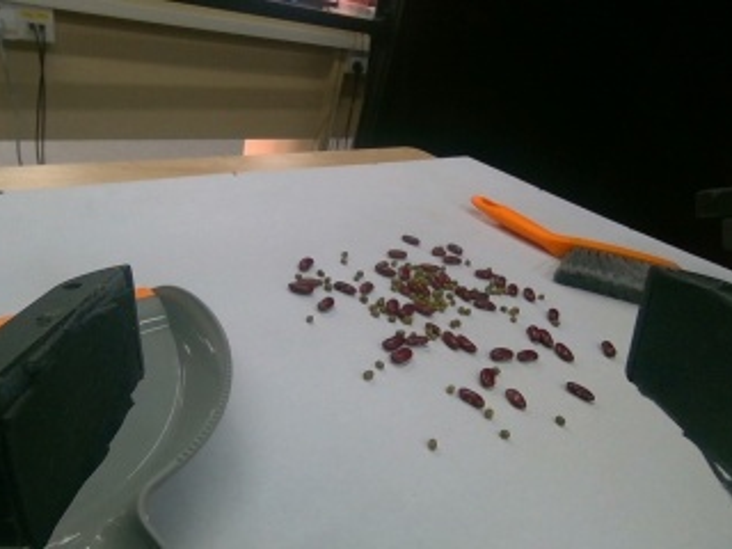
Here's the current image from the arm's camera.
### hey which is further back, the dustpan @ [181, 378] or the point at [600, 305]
the point at [600, 305]

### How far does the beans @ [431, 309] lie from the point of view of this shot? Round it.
13 inches

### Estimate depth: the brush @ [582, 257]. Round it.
18 inches

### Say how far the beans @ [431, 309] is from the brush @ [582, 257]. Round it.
7 inches

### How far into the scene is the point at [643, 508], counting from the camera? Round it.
9 inches

